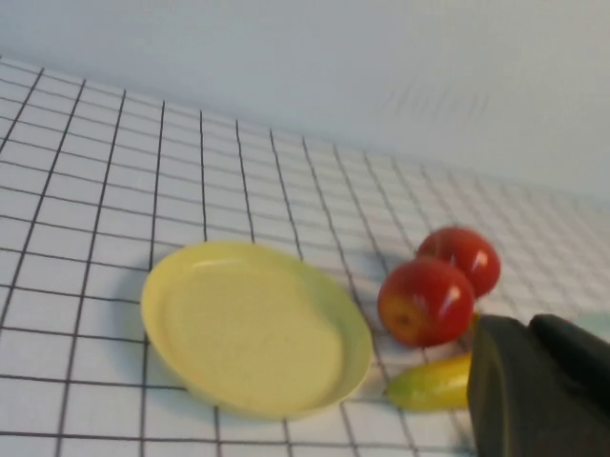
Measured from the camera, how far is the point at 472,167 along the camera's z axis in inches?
31.94

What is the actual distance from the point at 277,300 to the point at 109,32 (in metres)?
0.37

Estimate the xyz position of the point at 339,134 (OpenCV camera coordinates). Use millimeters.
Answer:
(51, -133, 753)

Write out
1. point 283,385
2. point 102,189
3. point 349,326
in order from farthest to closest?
point 102,189
point 349,326
point 283,385

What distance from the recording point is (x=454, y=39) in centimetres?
68.8

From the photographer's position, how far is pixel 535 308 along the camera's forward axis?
0.58 metres

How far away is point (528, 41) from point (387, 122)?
0.626 feet

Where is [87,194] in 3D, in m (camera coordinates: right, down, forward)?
(-0.187, -0.036, 0.507)

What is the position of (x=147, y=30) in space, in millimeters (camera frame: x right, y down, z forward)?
(-169, -226, 638)

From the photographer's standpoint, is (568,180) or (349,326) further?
(568,180)

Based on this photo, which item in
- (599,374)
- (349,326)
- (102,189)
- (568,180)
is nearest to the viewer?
(599,374)

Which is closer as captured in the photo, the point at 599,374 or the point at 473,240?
the point at 599,374

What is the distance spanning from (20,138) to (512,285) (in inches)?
19.76

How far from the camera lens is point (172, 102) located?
27.29 inches

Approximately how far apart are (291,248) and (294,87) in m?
0.25

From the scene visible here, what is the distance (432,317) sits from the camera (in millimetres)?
443

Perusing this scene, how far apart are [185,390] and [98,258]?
0.14 metres

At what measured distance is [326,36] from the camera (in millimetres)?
665

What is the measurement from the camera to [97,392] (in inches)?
14.33

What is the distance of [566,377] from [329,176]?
1.932 feet

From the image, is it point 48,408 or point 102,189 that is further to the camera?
point 102,189

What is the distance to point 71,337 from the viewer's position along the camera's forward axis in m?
0.39

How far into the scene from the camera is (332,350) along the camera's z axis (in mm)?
449
